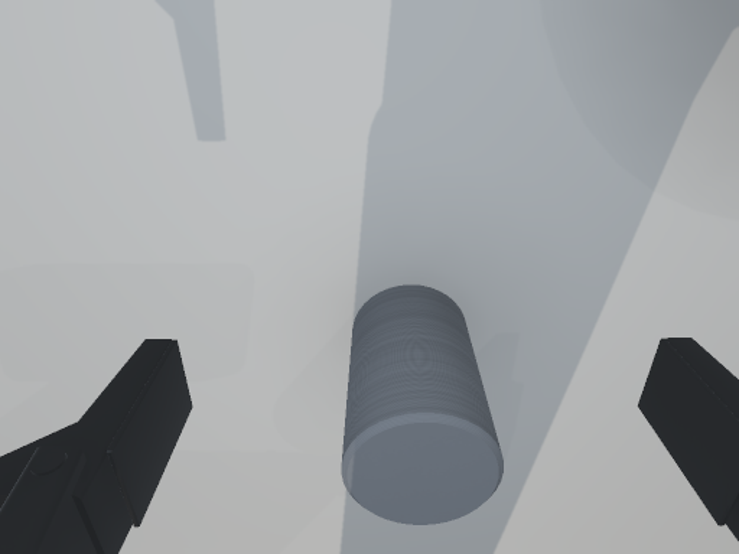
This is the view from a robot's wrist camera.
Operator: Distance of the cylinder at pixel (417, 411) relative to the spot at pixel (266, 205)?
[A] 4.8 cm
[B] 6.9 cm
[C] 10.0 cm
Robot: [B] 6.9 cm
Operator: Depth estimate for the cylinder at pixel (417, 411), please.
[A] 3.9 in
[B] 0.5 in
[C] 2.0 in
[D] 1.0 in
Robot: [A] 3.9 in
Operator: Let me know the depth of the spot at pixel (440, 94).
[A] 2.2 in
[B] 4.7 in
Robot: [B] 4.7 in
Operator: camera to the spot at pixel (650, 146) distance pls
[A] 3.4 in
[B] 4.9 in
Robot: [B] 4.9 in
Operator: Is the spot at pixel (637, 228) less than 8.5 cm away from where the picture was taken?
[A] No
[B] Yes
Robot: [A] No
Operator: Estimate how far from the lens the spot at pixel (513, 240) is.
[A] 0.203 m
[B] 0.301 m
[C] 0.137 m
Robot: [C] 0.137 m
